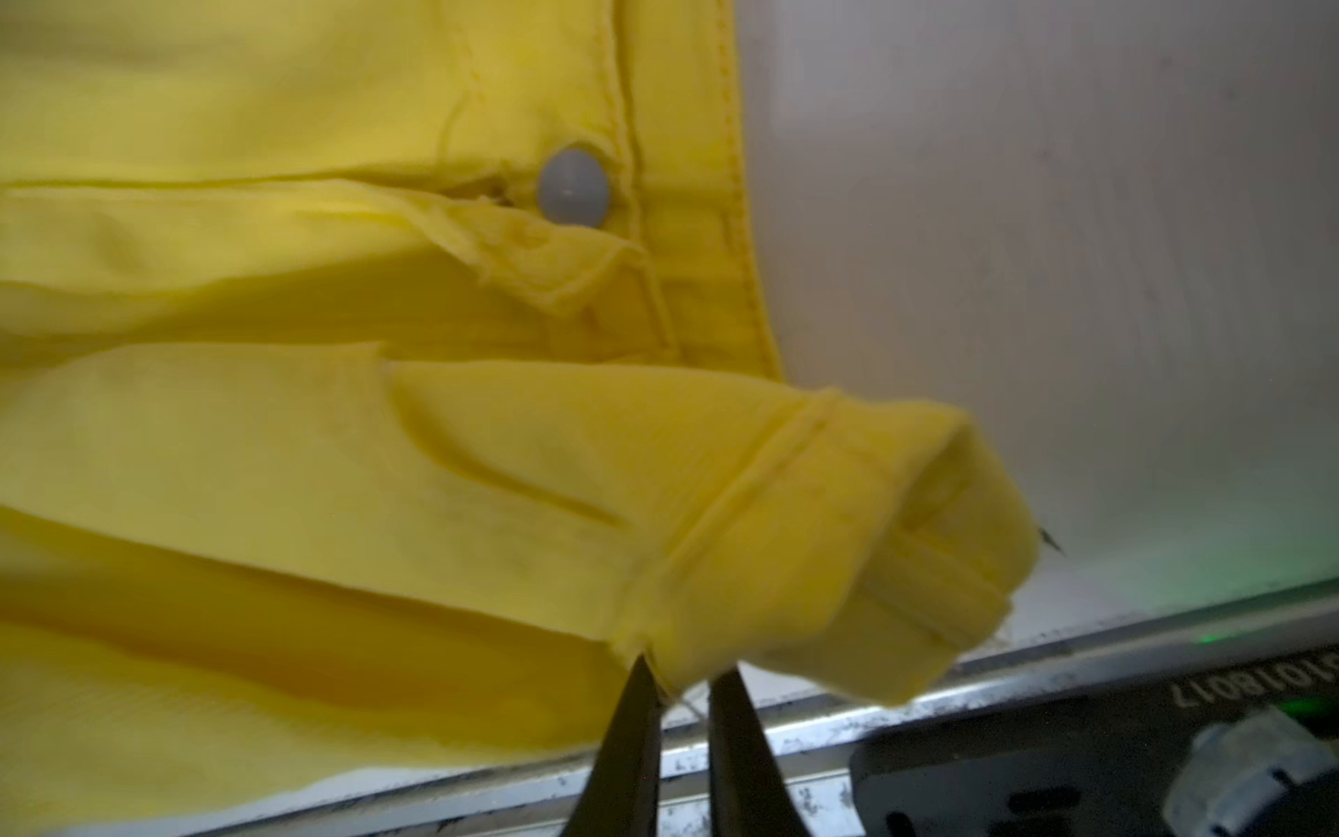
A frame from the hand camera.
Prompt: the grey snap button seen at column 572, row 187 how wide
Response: 1.7cm.

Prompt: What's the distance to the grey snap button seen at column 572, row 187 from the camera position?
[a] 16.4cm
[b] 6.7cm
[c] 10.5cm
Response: [c]

